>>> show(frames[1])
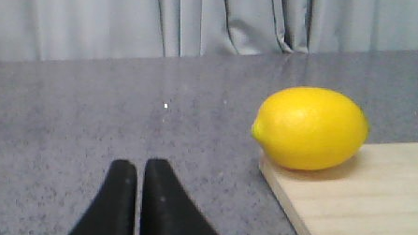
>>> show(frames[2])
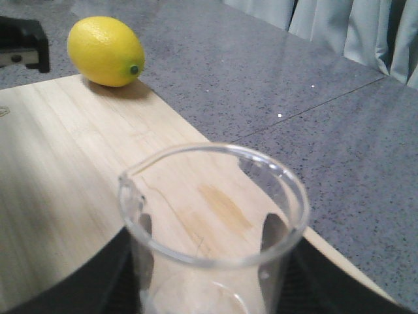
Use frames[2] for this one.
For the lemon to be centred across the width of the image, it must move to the right.
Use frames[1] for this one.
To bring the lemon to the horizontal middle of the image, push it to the left.
